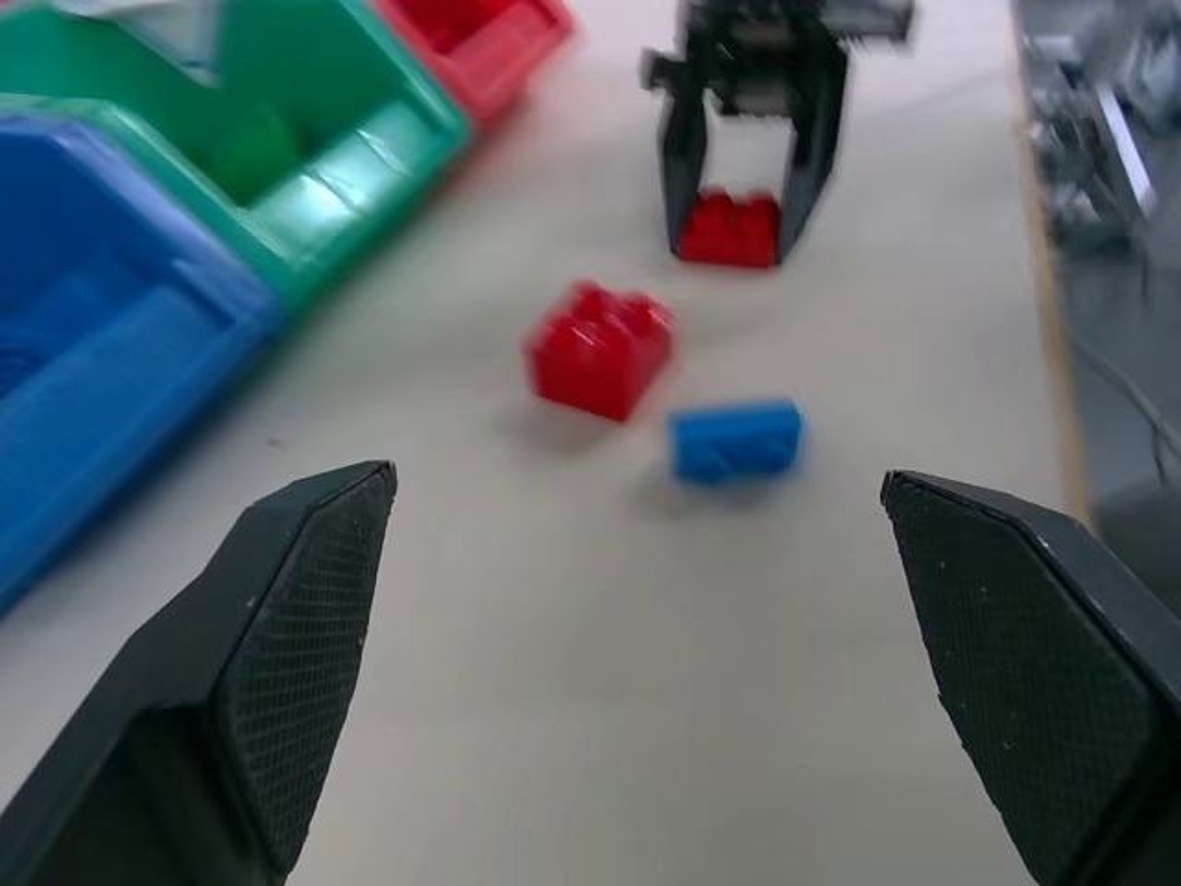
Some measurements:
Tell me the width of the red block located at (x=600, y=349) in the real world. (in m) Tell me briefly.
The real-world width of the red block located at (x=600, y=349) is close to 0.036 m.
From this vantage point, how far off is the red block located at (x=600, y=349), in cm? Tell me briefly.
The distance from the camera to the red block located at (x=600, y=349) is 19.7 cm.
